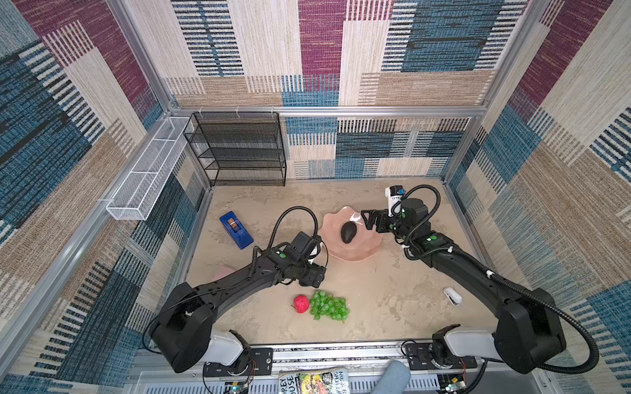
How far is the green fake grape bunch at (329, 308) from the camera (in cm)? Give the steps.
Actual size ≈ 13.1 cm
Edges: (310, 303), (348, 313)
Apparent size = √((348 - 310)² + (313 - 303)²) = 39 px
Focal length ≈ 250 px
Distance = focal length × actual size / apparent size = 250 × 13.1 / 39 = 84.0 cm
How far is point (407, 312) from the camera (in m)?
0.841
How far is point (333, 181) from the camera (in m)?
1.273
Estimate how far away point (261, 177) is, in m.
1.252
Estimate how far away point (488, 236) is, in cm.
98.2
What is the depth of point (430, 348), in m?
0.755
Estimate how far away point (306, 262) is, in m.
0.735
